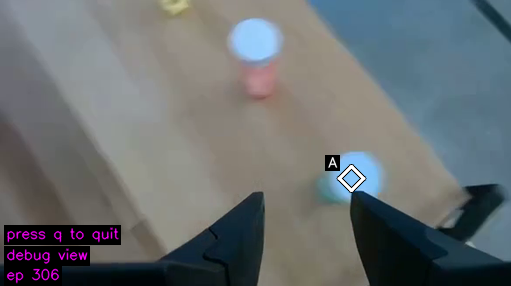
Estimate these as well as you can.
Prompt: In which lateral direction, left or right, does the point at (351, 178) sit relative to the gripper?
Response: right

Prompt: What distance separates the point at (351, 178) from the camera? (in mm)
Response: 146

